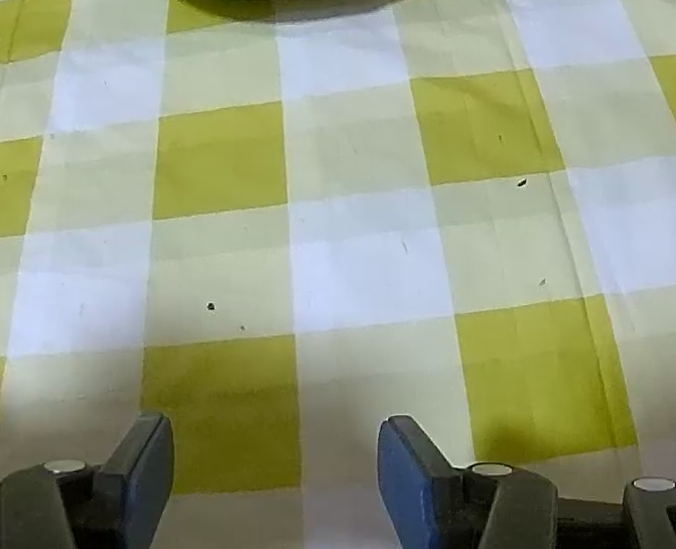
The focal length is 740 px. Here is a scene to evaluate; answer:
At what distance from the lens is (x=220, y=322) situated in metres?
0.272

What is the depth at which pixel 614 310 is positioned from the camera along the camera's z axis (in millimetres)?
259

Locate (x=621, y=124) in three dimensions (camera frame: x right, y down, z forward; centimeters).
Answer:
(12.1, -6.3, 29.9)

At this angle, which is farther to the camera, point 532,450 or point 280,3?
point 280,3

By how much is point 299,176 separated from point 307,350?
0.077 metres

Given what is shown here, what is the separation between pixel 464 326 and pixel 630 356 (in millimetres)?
60

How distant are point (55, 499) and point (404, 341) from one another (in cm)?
18.6

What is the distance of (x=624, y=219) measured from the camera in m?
0.277

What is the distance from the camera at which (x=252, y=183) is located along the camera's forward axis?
0.304m

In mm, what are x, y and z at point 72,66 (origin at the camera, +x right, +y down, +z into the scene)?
(-132, -104, 350)

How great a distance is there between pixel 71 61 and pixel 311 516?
254 millimetres

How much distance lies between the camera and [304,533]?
0.229 meters

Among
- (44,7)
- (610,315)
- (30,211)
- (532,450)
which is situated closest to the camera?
(532,450)

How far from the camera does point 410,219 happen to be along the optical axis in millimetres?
288

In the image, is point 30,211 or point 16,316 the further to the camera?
point 30,211

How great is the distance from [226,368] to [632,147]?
18.5cm

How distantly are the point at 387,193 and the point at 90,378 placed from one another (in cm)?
13.4

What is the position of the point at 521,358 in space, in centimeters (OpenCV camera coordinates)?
(6.4, 2.9, 25.4)

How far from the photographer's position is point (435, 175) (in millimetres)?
297

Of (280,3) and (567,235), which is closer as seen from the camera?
(567,235)

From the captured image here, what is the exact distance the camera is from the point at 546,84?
12.37 inches

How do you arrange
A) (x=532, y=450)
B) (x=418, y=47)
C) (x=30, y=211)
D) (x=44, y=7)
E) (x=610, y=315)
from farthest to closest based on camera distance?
(x=44, y=7) → (x=418, y=47) → (x=30, y=211) → (x=610, y=315) → (x=532, y=450)

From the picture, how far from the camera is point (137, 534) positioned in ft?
0.323
